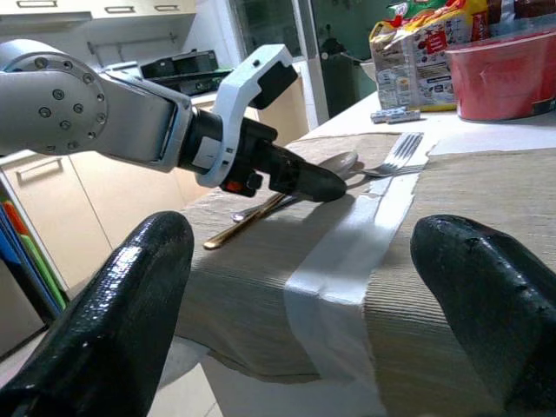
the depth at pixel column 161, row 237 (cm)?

8.0 cm

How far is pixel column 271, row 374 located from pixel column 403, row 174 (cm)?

18.8 cm

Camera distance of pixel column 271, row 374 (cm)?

23.6 cm

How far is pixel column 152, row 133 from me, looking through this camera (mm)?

227 mm

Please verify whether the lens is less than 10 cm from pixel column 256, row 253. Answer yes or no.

no

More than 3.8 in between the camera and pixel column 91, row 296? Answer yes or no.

no

